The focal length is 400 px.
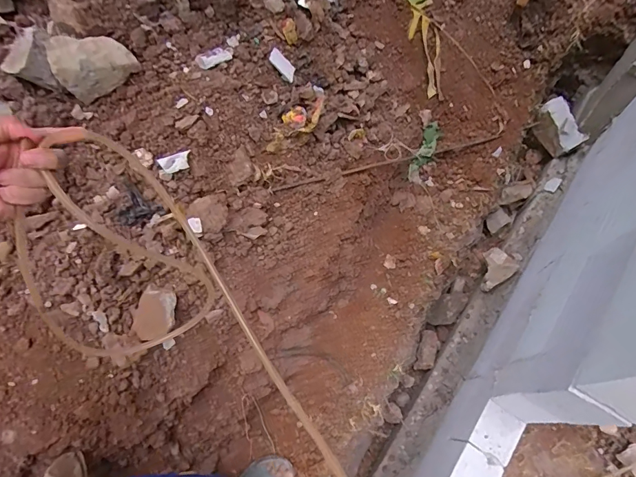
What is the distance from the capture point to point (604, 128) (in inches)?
64.17

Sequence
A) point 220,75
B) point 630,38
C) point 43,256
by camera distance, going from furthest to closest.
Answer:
point 630,38, point 220,75, point 43,256

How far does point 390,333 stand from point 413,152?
631mm

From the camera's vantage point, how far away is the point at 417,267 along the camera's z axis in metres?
1.39

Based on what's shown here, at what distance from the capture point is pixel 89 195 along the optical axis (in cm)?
94.5

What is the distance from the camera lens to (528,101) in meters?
1.59

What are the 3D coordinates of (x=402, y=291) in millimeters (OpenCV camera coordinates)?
(286, 179, 1351)

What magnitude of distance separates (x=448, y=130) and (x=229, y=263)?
96.7cm

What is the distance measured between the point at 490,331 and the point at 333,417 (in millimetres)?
671

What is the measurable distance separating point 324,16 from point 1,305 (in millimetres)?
1077

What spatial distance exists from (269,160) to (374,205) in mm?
406

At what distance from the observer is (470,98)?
1.50 meters

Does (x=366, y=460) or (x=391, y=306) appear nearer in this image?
(x=391, y=306)

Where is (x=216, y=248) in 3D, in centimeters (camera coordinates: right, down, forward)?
(-25.3, 2.5, 98.9)

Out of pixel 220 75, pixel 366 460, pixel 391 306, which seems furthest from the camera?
pixel 366 460

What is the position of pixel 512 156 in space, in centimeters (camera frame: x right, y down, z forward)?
(75.4, -31.9, 154.3)

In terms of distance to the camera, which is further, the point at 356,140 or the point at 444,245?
the point at 444,245

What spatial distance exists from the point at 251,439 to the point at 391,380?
0.47 m

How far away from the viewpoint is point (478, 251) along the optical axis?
1.78m

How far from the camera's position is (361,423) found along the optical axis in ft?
4.06

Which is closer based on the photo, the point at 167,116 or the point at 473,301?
the point at 167,116

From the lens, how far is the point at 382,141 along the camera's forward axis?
51.67 inches

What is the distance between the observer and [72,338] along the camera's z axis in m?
0.87
